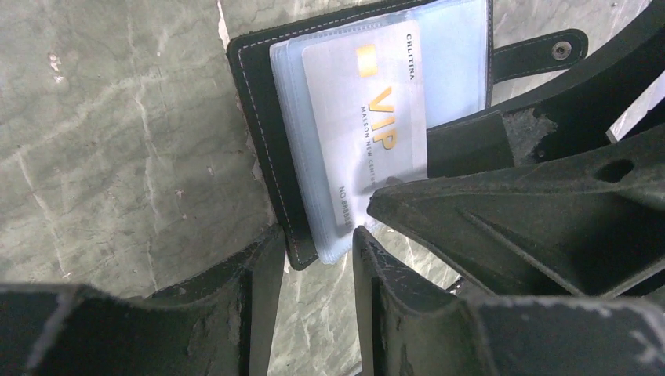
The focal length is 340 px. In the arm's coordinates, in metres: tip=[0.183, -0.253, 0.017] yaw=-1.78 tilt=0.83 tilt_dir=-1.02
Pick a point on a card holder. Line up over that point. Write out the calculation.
Card holder: pixel (248, 50)
Spot straight below the gripper: (315, 228)
Offset right in the image ≈ -0.024 m
Offset up in the image ≈ 0.073 m
Image right, in the arm's axes = (cos(yaw), sin(yaw)) = (cos(-1.78), sin(-1.78)) = (-0.208, -0.978)
Image up, in the arm's axes = (-sin(yaw), cos(yaw)) = (0.978, -0.208)
Move = offset right × image right + offset up × image up = -0.024 × (-0.208, -0.978) + 0.073 × (0.978, -0.208) = (0.076, 0.008) m
New position = tip + move = (0.183, -0.253) + (0.076, 0.008) = (0.259, -0.245) m
Distance to move = √(0.076² + 0.008²) = 0.076 m
Lined up before the move (within 0.02 m)? 0.076 ≥ 0.02, so no
